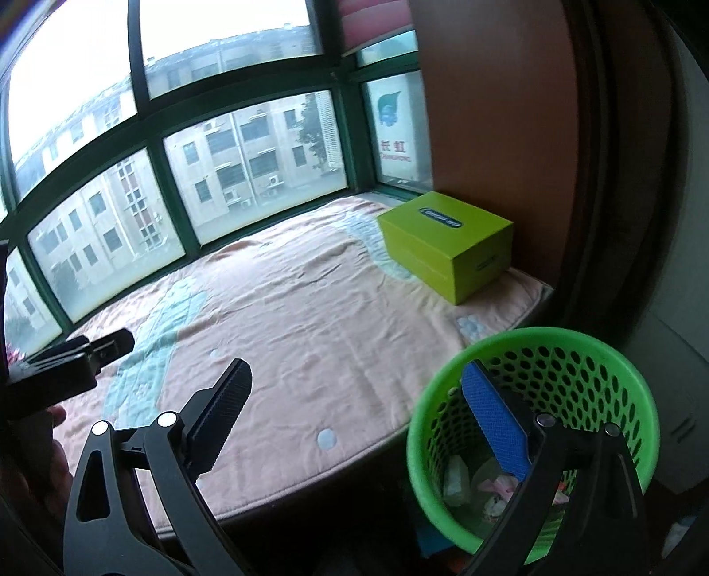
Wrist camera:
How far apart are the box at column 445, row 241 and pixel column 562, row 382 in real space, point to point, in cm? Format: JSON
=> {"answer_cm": 26.0}
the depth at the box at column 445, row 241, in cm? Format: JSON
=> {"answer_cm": 37.0}
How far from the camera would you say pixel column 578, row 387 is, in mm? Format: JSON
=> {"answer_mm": 246}
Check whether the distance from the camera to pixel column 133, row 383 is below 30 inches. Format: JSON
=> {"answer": true}
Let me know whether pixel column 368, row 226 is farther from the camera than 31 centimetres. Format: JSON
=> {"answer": true}
